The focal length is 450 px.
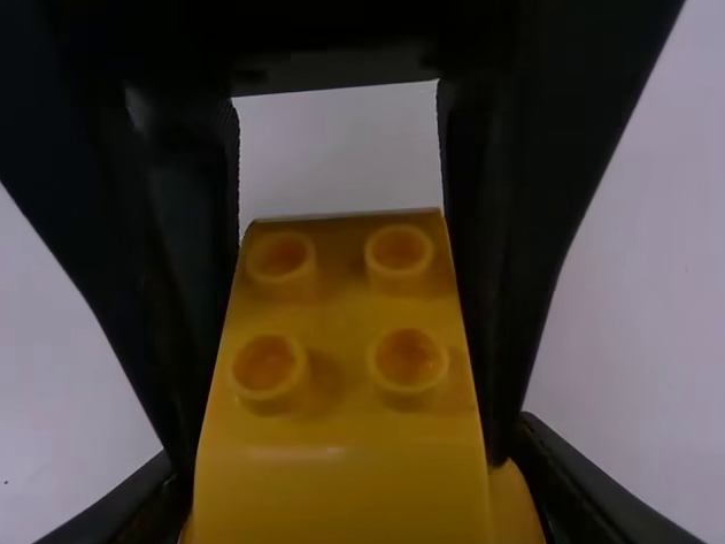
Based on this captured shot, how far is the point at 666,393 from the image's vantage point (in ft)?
0.347

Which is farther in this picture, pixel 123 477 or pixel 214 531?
pixel 123 477

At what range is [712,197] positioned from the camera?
14.3 centimetres

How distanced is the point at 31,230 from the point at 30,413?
0.073m

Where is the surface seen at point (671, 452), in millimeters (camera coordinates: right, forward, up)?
(68, 98, -40)

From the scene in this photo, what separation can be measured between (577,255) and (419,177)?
58 millimetres

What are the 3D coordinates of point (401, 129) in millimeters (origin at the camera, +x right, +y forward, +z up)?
(15, 178, 56)

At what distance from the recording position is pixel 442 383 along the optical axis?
0.175ft

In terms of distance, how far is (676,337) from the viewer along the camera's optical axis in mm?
114

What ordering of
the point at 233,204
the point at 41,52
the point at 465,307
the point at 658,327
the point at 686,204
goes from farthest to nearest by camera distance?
the point at 686,204 > the point at 658,327 > the point at 233,204 > the point at 465,307 > the point at 41,52

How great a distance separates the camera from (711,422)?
0.101 m

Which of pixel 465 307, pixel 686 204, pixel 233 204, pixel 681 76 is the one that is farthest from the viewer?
pixel 681 76

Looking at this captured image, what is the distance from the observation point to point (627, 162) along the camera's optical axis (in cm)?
15.6

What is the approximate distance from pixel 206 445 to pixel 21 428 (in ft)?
0.308

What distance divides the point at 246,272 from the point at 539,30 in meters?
0.047

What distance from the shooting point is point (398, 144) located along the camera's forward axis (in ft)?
0.565

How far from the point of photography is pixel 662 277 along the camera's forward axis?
0.126m

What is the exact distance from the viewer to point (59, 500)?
102 mm

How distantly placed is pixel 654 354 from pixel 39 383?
161 mm

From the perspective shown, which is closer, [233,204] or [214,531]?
[214,531]

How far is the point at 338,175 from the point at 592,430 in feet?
0.368

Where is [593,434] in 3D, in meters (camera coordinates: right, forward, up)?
(0.053, 0.101, -0.037)

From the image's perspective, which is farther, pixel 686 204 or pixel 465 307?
pixel 686 204
